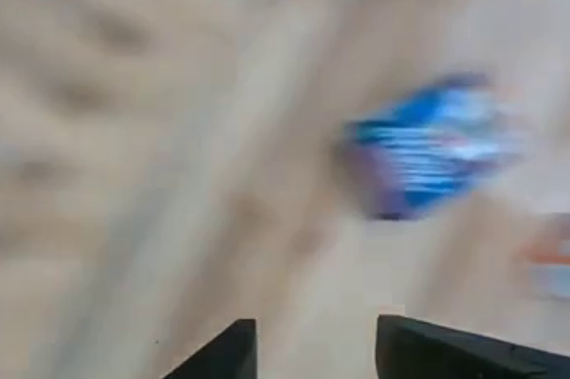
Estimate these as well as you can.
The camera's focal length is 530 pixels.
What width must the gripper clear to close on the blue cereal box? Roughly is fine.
77 mm
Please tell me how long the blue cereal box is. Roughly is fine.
118 mm
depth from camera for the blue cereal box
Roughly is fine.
368 mm
